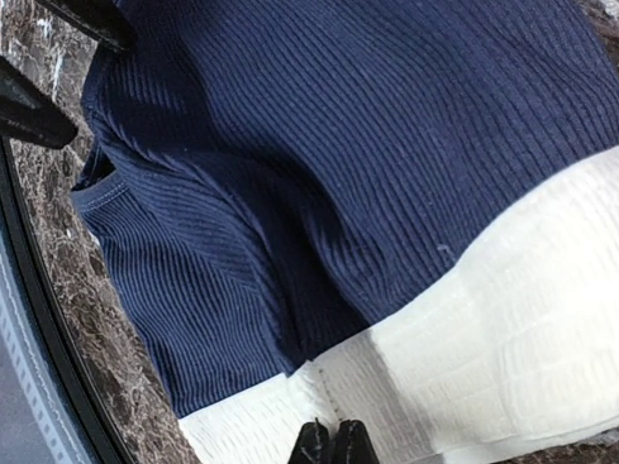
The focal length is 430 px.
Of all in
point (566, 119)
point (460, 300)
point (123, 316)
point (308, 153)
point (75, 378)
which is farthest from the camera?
point (75, 378)

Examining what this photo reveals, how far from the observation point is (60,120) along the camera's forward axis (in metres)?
0.11

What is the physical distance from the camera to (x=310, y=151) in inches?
4.14

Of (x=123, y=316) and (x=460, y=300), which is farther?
(x=123, y=316)

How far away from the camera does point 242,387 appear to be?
126 millimetres

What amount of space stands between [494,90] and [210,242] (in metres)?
0.08

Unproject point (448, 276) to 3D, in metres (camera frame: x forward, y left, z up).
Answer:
(0.086, -0.029, -0.009)

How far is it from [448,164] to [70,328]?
0.21m

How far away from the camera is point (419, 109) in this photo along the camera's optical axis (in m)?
0.09

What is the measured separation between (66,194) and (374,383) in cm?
18.1

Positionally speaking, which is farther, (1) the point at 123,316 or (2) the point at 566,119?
(1) the point at 123,316

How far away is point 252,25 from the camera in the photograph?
0.11 metres

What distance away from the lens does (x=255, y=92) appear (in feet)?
0.37

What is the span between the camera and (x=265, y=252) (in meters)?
0.10

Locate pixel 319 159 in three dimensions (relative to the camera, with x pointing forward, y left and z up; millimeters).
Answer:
(104, -2, 17)

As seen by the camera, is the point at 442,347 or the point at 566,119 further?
the point at 442,347

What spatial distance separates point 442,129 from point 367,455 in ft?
0.22

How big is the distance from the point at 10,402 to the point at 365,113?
390mm

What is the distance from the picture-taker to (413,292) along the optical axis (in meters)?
0.09

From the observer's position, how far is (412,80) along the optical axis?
87mm

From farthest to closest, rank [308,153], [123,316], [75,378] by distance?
[75,378], [123,316], [308,153]

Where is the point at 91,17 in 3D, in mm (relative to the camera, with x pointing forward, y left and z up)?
(100, 61, 59)

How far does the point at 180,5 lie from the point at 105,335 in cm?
14.7
